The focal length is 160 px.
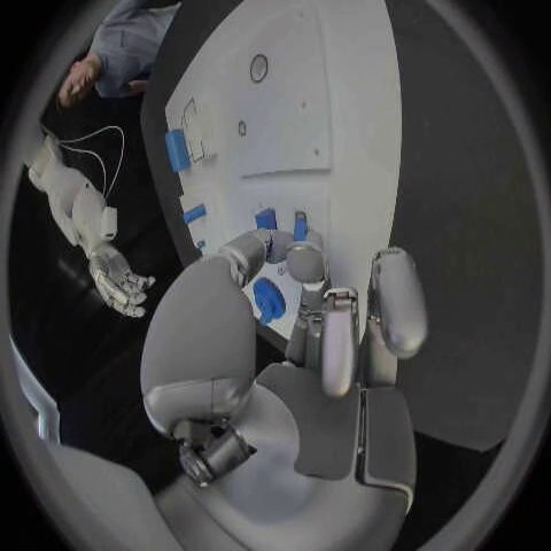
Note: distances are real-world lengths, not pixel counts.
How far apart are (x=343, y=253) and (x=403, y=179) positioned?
7.2 centimetres

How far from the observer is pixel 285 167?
4.79 inches

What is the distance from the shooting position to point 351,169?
9.7 centimetres

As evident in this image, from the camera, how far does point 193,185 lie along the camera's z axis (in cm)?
23.7

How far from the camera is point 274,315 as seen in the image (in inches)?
9.01

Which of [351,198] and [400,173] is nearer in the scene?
[400,173]

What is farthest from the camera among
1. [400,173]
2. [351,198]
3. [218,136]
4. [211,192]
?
[211,192]

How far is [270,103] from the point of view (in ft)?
0.327

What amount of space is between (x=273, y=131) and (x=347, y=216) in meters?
0.085

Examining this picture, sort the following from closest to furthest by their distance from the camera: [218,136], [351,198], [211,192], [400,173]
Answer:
[400,173]
[351,198]
[218,136]
[211,192]

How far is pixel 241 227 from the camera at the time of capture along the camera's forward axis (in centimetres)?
20.4

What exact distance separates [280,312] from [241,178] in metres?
0.154

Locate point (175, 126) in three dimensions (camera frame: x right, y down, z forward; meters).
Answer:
(-0.187, -0.218, 0.196)

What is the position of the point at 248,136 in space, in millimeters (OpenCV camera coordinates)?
(-28, -109, 127)

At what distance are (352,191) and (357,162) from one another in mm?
18

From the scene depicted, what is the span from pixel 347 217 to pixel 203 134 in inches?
7.15

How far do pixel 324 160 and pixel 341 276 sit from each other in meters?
0.087

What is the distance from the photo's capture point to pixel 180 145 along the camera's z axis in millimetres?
188

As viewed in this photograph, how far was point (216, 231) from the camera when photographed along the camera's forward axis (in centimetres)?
24.8

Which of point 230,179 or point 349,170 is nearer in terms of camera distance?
point 349,170

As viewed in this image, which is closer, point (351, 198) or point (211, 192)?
point (351, 198)

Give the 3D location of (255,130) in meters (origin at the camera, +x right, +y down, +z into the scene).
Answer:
(-0.020, -0.108, 0.120)

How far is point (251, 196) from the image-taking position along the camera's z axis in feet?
0.550
